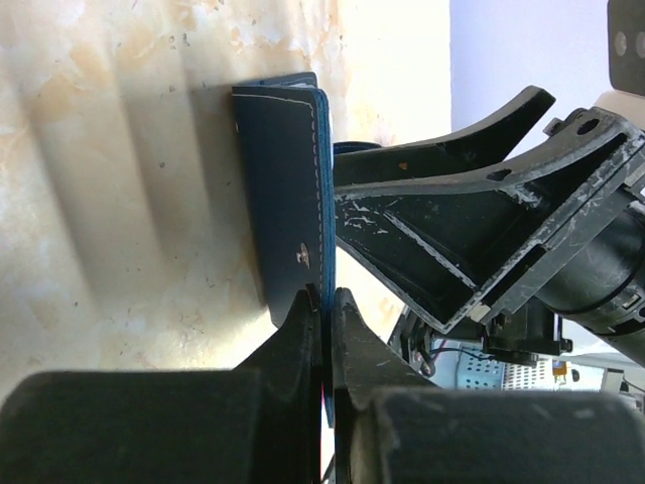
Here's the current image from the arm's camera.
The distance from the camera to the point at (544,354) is 43.7 centimeters.
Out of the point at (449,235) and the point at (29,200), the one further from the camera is the point at (449,235).
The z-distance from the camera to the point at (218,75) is 16.7 centimeters.
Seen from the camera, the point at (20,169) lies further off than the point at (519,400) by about 7.2 centimeters.
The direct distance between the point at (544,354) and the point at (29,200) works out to 46.1 centimeters.
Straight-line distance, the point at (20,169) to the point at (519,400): 11.6 centimeters.
